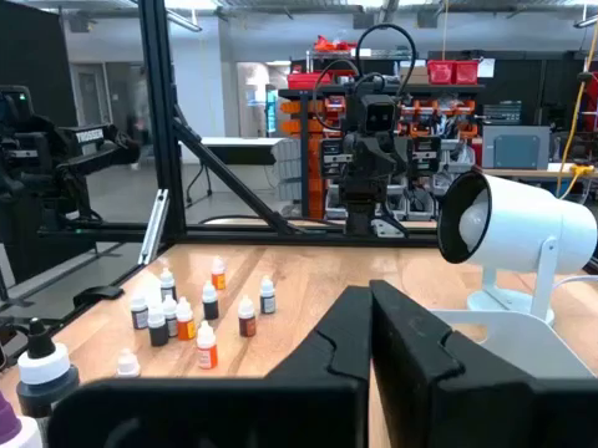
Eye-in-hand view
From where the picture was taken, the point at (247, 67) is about 4.85 m away.
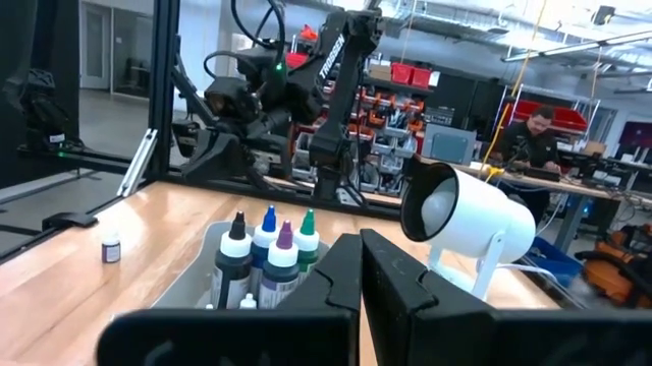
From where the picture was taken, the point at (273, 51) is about 0.46 m away.
